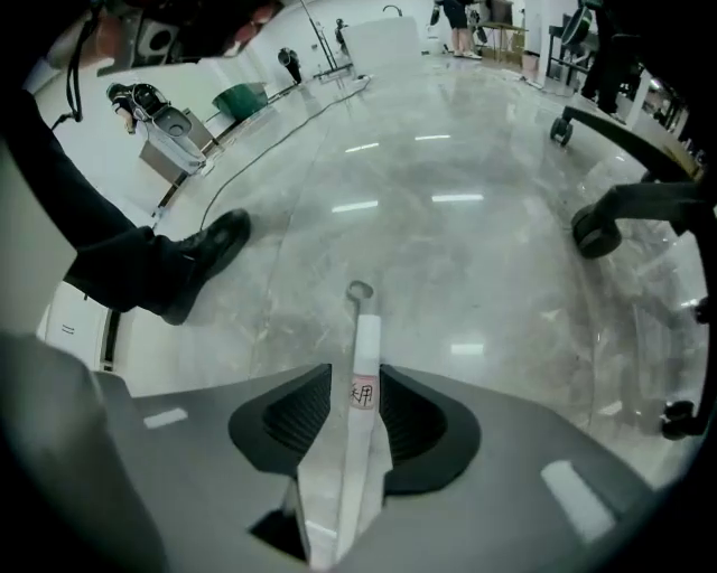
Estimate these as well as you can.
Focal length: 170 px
Q1. Compute the depth of the spot at pixel (416, 365) in camera coordinates.
A1. about 15.3 centimeters

Q2. Need the closer of the grey marble floor at (483, 212) and the spot at pixel (282, 200) to the camera.
A2. the grey marble floor at (483, 212)

Q3. the depth at the spot at pixel (419, 189)?
A3. about 23.1 centimeters

Q4. What is the depth value of the spot at pixel (328, 148)?
A4. about 37.2 centimeters

